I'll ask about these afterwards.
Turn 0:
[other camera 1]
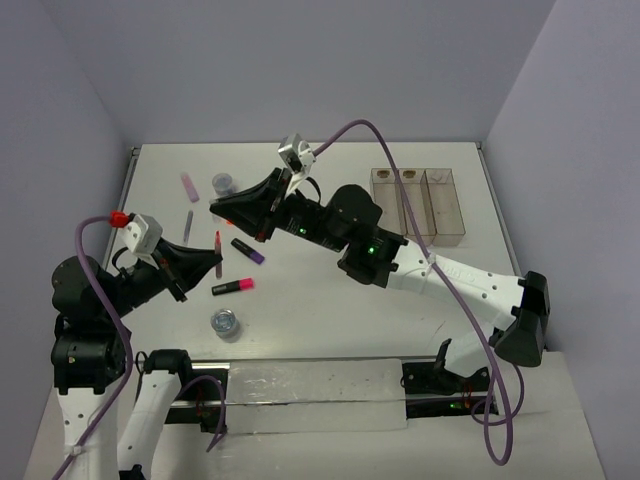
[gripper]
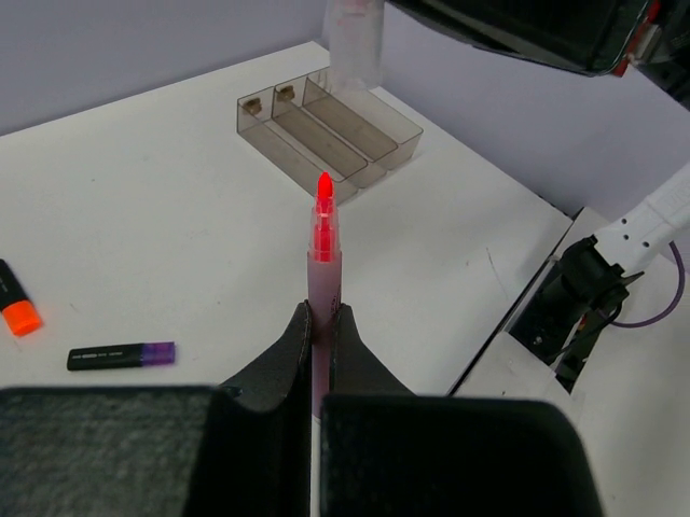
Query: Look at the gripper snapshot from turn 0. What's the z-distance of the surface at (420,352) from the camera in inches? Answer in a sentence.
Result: The depth is 21.8in.
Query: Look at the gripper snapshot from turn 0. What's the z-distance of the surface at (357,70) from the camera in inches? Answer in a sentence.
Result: Its depth is about 3.9in.
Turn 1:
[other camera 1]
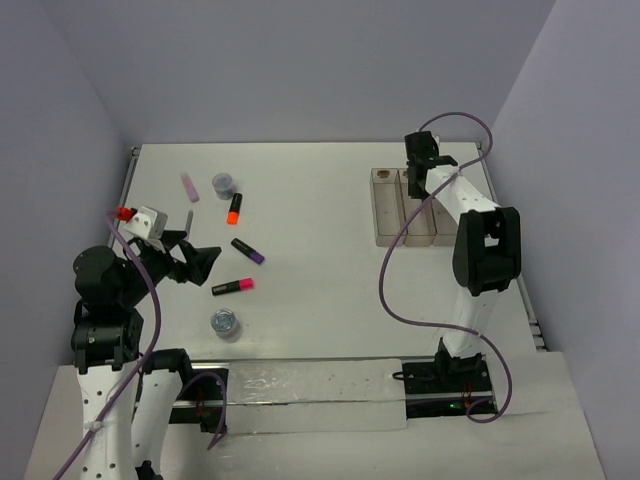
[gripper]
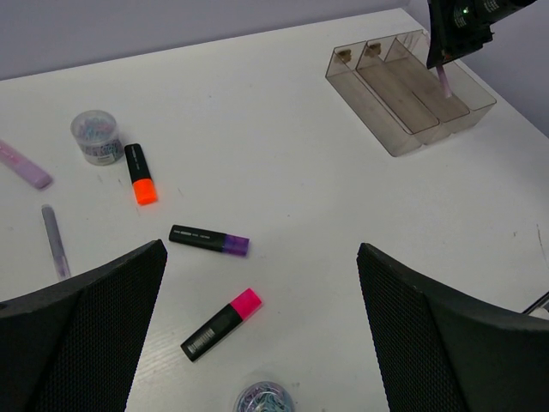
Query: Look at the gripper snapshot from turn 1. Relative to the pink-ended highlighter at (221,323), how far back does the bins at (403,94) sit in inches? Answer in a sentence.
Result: It's 11.4in deeper.
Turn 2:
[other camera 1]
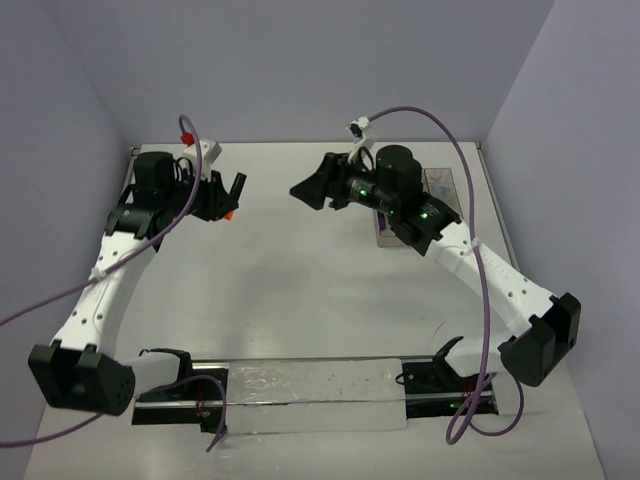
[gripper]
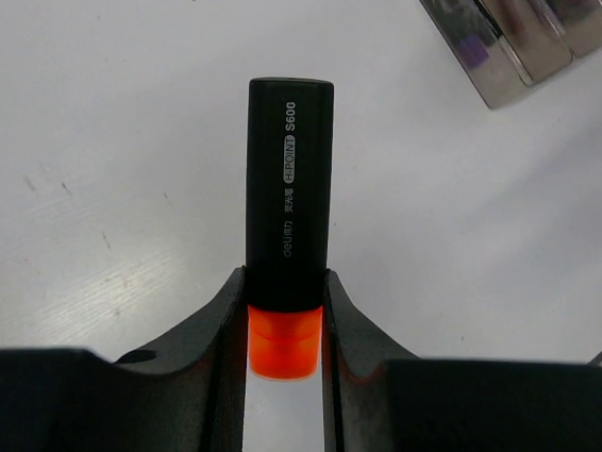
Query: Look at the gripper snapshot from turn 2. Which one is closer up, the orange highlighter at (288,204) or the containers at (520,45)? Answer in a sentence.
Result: The orange highlighter is nearer.
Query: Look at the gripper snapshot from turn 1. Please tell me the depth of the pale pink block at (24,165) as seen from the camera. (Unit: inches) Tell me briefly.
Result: Depth: 18.0in.
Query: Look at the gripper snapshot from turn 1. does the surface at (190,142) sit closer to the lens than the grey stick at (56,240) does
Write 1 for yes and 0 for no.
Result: 0
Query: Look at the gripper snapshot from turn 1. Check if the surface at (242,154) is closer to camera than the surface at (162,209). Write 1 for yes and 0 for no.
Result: 0
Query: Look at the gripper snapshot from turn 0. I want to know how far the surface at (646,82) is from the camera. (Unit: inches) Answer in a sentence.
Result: The depth is 25.8in.
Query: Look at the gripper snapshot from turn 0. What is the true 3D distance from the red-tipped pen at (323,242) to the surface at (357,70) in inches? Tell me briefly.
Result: 2.0in
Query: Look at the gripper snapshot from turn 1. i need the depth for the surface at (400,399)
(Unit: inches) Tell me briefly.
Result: Looks like 3.9in.
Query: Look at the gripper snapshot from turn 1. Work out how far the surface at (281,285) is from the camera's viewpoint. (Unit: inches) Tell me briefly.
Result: 17.5in, roughly.
